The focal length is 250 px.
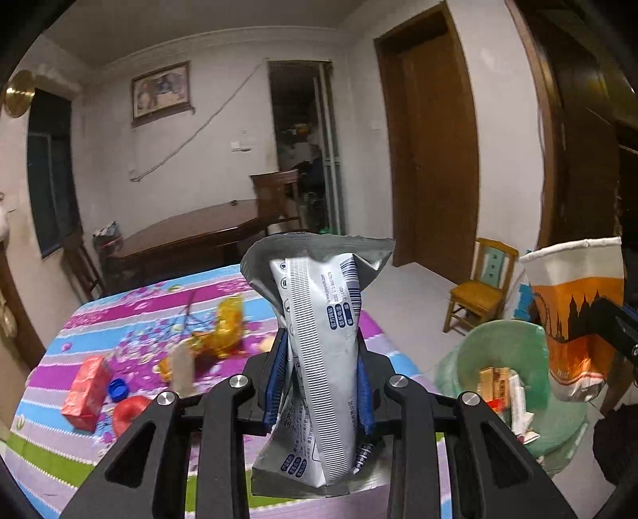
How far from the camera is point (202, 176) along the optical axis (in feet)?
6.031

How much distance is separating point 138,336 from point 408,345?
3.995 feet

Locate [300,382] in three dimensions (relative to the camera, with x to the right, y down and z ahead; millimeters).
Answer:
(-7, 43, 89)

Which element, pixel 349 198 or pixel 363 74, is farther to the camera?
pixel 349 198

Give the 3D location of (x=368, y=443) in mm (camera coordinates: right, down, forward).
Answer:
(20, 68, 79)

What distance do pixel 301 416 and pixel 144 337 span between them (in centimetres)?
41.9

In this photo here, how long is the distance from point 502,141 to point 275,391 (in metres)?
1.407

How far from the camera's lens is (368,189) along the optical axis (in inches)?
87.50

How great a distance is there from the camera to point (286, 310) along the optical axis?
101mm

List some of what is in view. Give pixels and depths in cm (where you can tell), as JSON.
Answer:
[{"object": "yellow wrapper", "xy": [223, 327], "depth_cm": 32.1}, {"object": "red carton", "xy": [86, 391]}, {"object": "red lid", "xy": [130, 411], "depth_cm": 15.1}, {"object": "small wooden chair", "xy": [479, 292], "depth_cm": 109.9}, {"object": "green trash bin", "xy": [514, 371], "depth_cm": 28.6}, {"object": "blue cap", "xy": [118, 389]}]

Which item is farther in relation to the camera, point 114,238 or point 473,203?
point 114,238

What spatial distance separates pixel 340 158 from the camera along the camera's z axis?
2211 millimetres

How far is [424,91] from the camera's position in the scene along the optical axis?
52.97 inches

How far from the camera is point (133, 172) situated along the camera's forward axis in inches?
61.90

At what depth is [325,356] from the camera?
0.298 ft

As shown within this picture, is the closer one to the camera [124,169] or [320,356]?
[320,356]

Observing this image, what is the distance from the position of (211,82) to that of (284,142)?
5.537 ft

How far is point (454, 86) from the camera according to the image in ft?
3.518
